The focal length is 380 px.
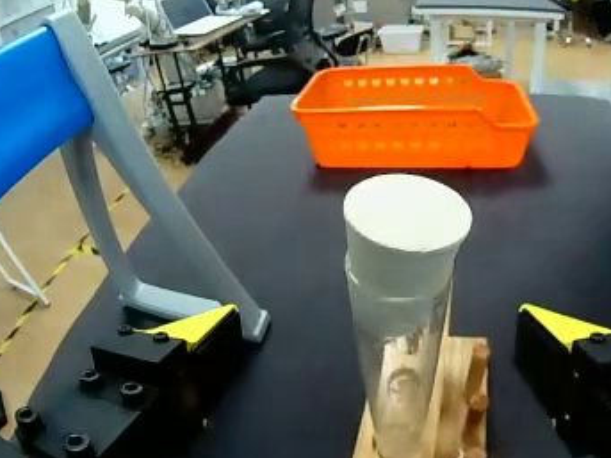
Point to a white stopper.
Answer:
(407,234)

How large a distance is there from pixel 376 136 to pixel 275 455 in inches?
13.62

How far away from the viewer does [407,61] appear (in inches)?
118.56

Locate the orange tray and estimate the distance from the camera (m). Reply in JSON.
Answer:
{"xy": [412, 120], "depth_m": 0.392}

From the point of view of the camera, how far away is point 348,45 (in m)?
1.83

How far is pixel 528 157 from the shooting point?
41.9 cm

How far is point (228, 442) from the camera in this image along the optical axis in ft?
0.80

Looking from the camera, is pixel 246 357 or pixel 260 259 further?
pixel 260 259

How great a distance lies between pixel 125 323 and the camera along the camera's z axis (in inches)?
13.53

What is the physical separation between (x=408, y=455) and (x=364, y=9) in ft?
12.82

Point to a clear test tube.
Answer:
[399, 351]

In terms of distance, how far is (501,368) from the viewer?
23.8 cm

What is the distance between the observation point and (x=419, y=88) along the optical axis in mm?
497

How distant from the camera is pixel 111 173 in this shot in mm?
2395

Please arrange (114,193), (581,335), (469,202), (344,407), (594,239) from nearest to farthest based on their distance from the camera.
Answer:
(581,335)
(344,407)
(594,239)
(469,202)
(114,193)

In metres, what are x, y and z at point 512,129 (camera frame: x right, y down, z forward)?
(0.228, -0.107, 0.363)

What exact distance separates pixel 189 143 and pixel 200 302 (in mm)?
2136

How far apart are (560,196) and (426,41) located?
12.473 ft

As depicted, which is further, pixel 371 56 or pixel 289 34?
pixel 371 56

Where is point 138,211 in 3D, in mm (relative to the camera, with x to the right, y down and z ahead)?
(-936, -69, 1962)
